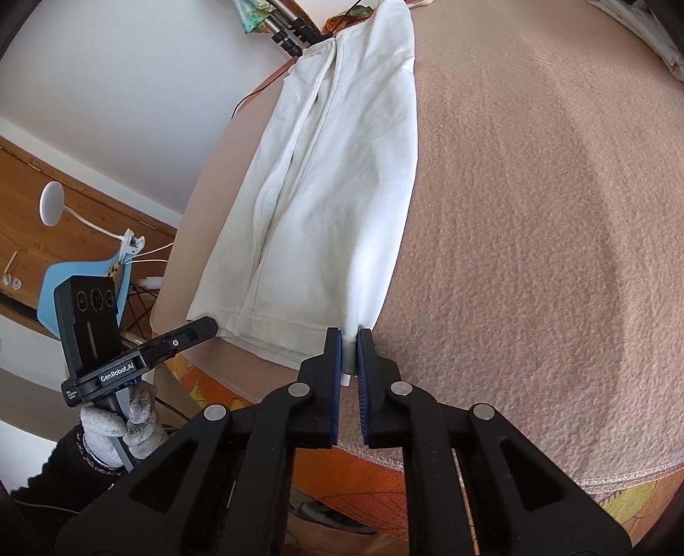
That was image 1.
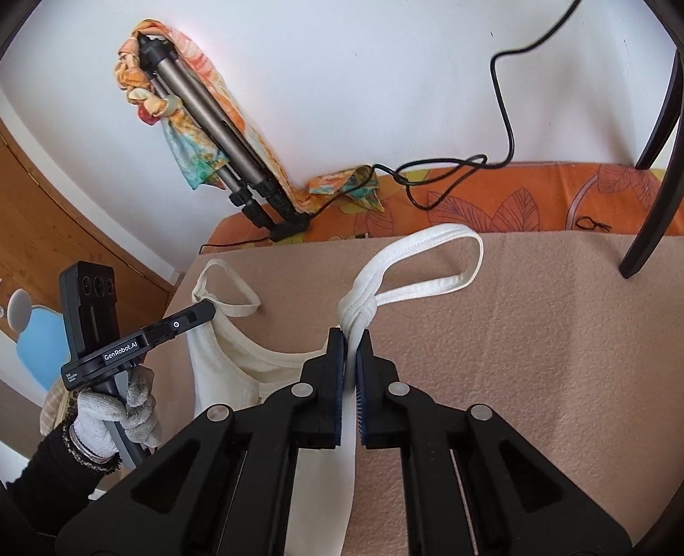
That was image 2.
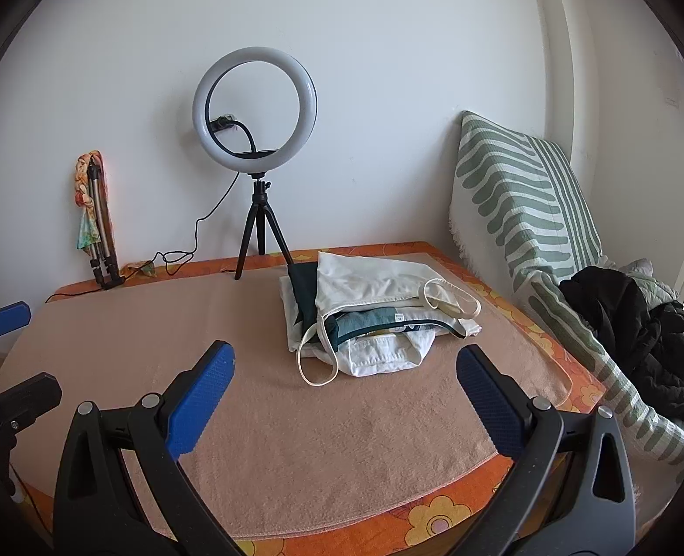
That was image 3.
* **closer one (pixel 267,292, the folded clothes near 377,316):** The folded clothes near 377,316
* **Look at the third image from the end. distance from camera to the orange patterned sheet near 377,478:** 105mm
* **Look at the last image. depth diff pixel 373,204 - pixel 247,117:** 186mm
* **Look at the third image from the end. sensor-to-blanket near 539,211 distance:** 96mm
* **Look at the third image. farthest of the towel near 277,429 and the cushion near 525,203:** The cushion
